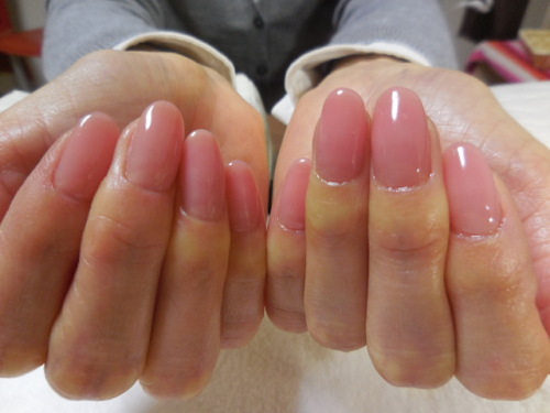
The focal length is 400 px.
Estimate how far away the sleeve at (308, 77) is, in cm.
21.4
